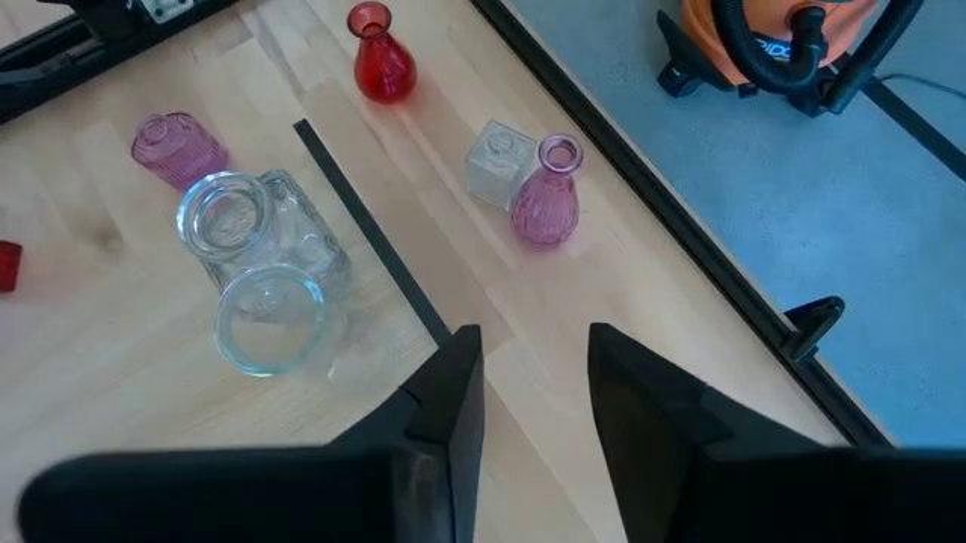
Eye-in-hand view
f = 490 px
Listing them left to right as the camera sees them, which should I name first, the red vase at <384, 59> or the pink vase at <545, 208>?
the red vase
Is the list [the red vase at <384, 59>, the pink vase at <545, 208>] already sorted by image x from largest to smallest, with x growing rightward?
no
With y measured upward from the image's bottom edge, is the y of the pink vase at <545, 208> less than the y of the red vase at <384, 59>?
yes
